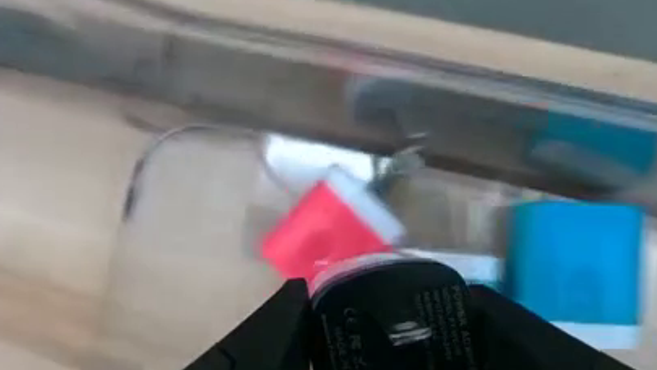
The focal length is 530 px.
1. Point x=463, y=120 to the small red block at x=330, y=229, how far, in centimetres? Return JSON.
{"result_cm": 5.4}
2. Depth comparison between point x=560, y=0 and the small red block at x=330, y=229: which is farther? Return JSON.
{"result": "point x=560, y=0"}
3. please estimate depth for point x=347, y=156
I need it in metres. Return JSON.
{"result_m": 0.184}
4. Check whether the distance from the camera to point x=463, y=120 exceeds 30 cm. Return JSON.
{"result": false}
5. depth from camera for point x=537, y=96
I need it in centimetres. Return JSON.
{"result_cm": 15.9}
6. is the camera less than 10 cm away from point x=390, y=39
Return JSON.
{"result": false}
